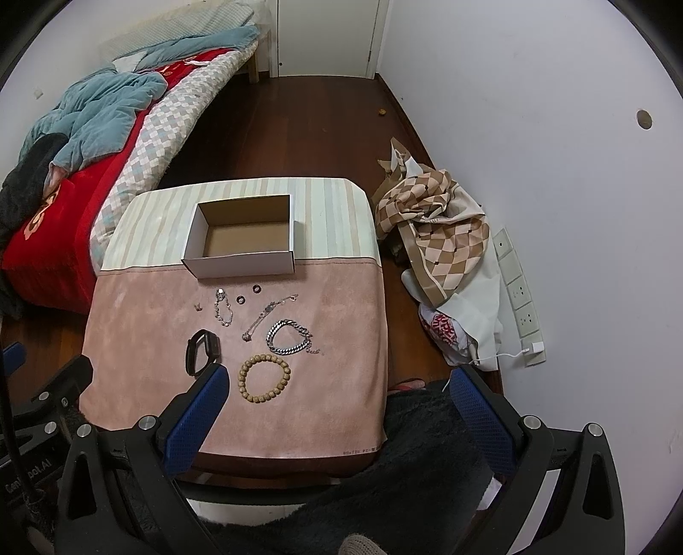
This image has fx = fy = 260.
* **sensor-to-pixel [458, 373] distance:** 103 millimetres
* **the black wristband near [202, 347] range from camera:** 374 millimetres
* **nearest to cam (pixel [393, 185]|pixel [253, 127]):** pixel [393, 185]
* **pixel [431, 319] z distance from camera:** 784 millimetres
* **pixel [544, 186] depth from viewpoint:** 520 millimetres
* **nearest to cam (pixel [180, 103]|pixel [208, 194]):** pixel [208, 194]
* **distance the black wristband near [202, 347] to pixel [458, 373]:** 387 millimetres
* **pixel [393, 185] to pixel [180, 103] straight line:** 895 millimetres
